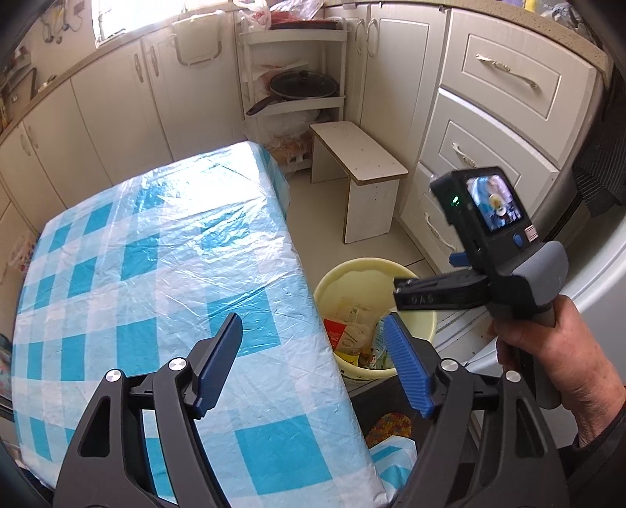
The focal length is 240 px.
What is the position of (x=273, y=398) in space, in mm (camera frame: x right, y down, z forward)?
(-27, 104, 149)

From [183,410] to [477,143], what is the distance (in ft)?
1.86

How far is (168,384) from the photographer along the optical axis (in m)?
0.06

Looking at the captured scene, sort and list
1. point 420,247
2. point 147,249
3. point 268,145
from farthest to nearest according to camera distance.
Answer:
1. point 268,145
2. point 420,247
3. point 147,249

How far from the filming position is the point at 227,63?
2.256 ft

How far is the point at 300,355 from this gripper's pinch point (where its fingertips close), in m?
0.06

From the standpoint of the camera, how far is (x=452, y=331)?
0.59 m

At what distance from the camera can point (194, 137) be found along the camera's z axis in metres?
0.90

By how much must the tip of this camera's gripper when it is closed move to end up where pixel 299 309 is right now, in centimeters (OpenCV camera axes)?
(-1.0, 1.0, 6.3)

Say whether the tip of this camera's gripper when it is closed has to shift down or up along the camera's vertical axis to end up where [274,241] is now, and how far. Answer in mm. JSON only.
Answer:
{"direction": "up", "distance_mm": 48}

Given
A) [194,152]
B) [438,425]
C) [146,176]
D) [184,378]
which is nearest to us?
[438,425]

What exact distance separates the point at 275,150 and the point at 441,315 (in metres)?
0.82

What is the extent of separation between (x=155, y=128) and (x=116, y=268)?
909mm

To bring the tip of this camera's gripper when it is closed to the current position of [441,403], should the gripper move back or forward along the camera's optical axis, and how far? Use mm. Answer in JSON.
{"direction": "back", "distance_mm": 72}

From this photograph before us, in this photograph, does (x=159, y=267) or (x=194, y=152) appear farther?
(x=194, y=152)

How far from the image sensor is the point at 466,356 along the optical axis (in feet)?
1.78

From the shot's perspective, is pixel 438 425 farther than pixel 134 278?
No

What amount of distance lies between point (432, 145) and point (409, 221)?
261 millimetres

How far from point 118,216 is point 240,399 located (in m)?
0.31

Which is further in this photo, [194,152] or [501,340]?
[194,152]

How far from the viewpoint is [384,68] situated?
1.755 ft

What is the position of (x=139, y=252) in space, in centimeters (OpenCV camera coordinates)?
(-20.2, -0.2, 23.1)

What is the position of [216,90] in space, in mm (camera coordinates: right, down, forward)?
(-389, -676, 768)

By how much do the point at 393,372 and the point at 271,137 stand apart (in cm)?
86.1

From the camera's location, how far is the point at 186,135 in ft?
2.86

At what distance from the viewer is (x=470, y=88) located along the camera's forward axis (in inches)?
12.57

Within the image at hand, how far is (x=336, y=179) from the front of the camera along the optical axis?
0.97 m
